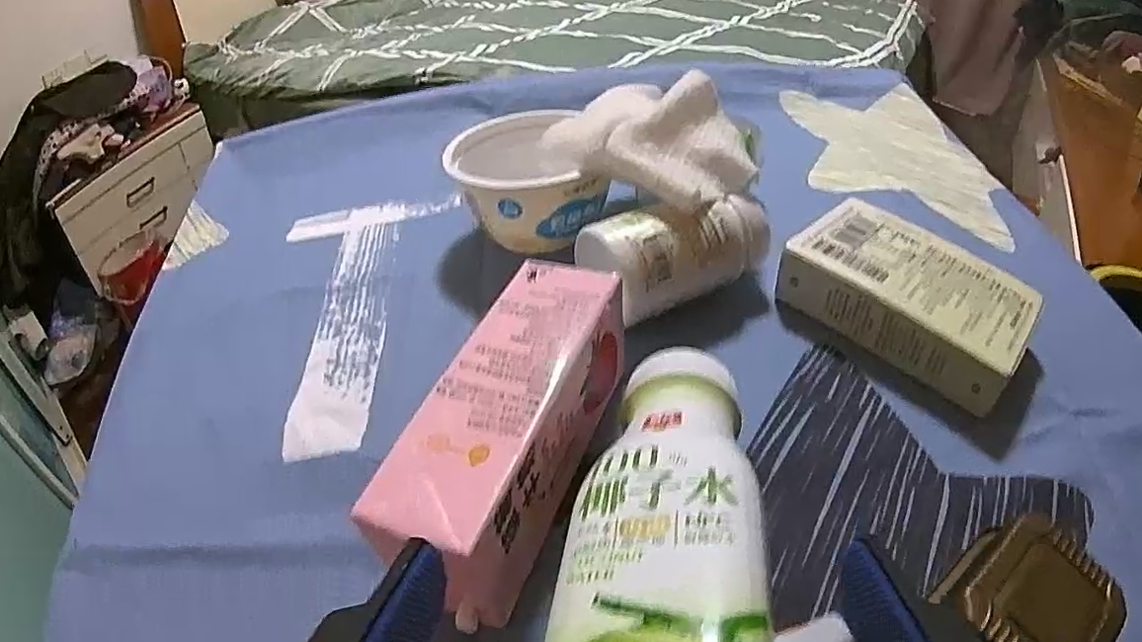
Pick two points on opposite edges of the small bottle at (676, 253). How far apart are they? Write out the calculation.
Actual span ~ 4.0 cm
Endpoints: (658, 213), (697, 298)
Span in the image = sqrt((697 - 658)**2 + (298 - 213)**2) = 94 px
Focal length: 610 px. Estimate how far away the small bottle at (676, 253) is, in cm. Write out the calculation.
Distance from the camera = focal length * actual span / span in the image = 610 * 4.0 / 94 = 26.0 cm
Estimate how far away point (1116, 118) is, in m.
1.148
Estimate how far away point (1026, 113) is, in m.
1.665
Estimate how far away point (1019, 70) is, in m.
2.071
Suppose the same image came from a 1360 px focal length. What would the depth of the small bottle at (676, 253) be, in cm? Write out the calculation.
Distance from the camera = focal length * actual span / span in the image = 1360 * 4.0 / 94 = 57.9 cm
